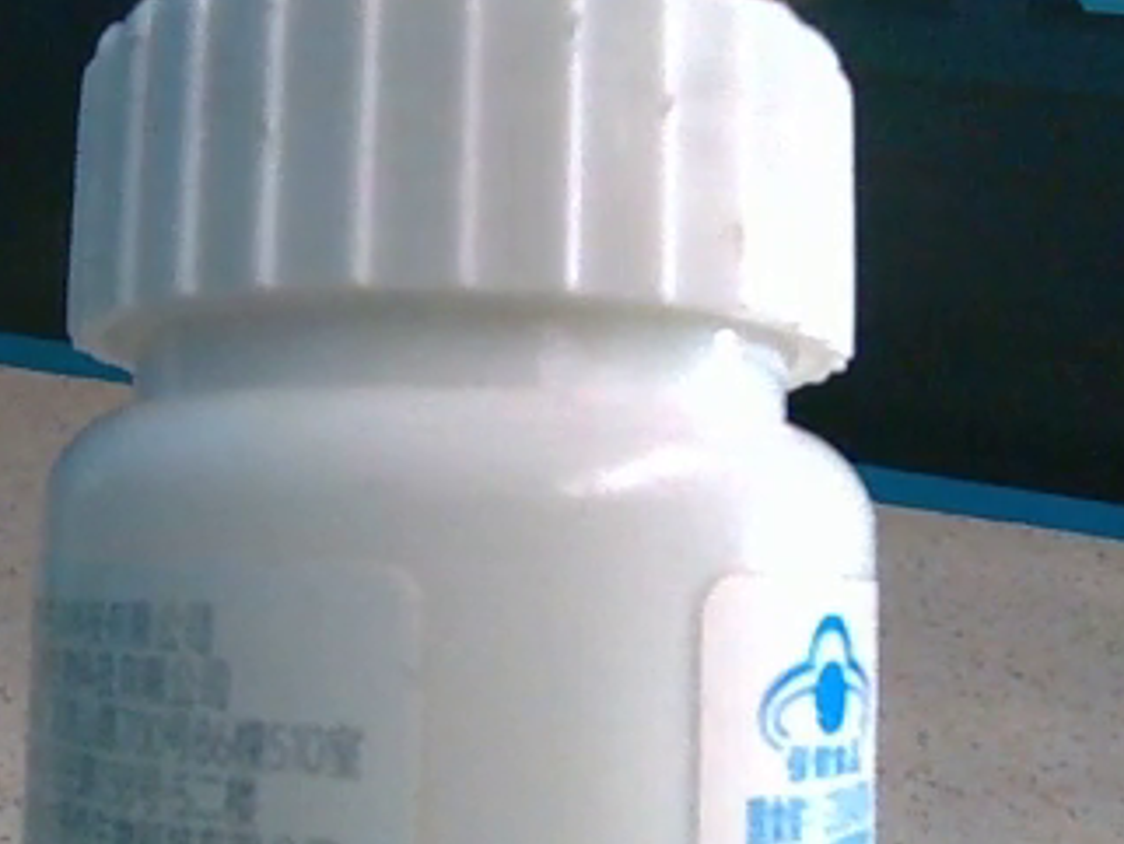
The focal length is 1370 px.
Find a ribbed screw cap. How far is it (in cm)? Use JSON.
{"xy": [463, 166], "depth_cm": 5.5}
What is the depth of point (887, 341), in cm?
60.7
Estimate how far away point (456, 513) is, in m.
0.053
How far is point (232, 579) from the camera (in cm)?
5.4
